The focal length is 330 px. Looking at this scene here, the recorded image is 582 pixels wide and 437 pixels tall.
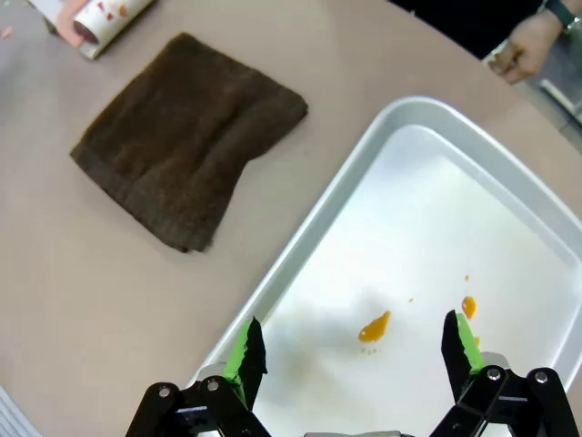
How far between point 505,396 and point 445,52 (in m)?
0.319

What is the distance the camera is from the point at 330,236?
249mm

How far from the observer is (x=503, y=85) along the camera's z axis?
0.270m

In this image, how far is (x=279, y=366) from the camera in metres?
0.234

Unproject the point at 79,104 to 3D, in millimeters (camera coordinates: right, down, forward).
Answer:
(-210, -126, 276)

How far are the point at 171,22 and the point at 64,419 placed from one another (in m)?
0.413

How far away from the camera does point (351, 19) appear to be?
0.283 metres

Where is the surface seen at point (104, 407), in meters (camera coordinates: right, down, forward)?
(-0.159, 0.156, 0.230)

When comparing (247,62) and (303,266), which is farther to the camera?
(247,62)

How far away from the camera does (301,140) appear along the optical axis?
26.2cm

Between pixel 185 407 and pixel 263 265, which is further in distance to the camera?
pixel 263 265

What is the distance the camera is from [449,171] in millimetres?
256

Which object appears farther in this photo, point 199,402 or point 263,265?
point 263,265

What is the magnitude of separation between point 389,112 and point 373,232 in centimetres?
9.4

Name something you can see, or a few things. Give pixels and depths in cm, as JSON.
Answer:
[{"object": "table", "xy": [92, 309], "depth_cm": 24.4}, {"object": "metal tray", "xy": [436, 199], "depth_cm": 25.2}, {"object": "folded brown towel", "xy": [186, 137], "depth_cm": 25.4}]

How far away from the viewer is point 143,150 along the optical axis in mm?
251

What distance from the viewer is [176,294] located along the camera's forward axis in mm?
244

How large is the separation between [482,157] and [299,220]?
169mm
